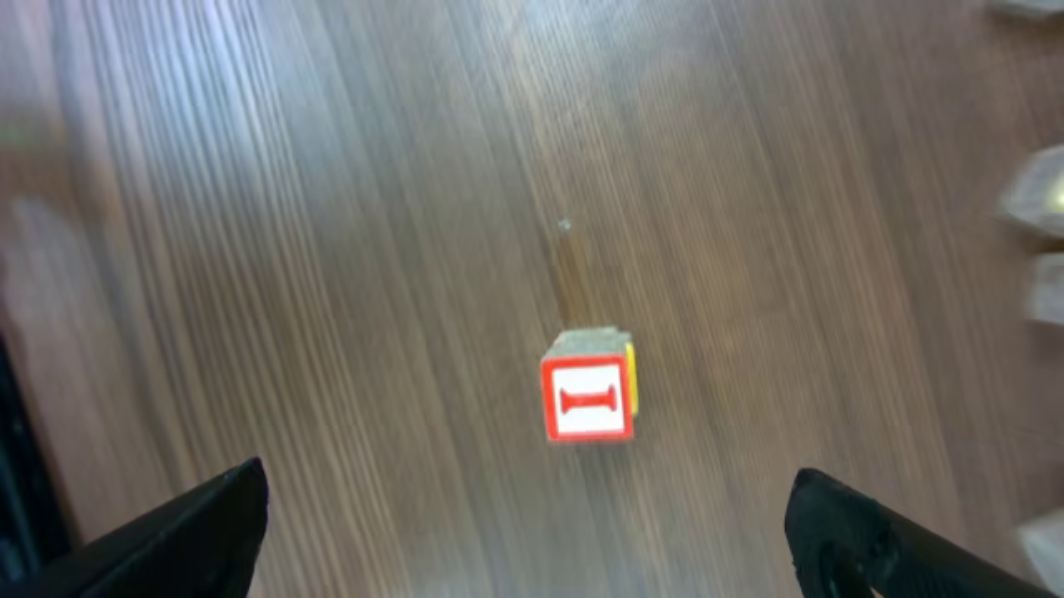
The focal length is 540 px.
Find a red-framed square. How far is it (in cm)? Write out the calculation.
Pixel: (567, 362)
Edges: (583, 356), (589, 441)
Apparent span = √((589 - 583)² + (441 - 356)²) = 85 px
True span ≈ 3.0 cm
Distance = focal length · true span / apparent span = 540 · 3.0 / 85 = 19.1 cm
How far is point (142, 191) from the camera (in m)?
0.31
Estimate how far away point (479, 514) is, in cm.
29.0
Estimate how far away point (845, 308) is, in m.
0.25
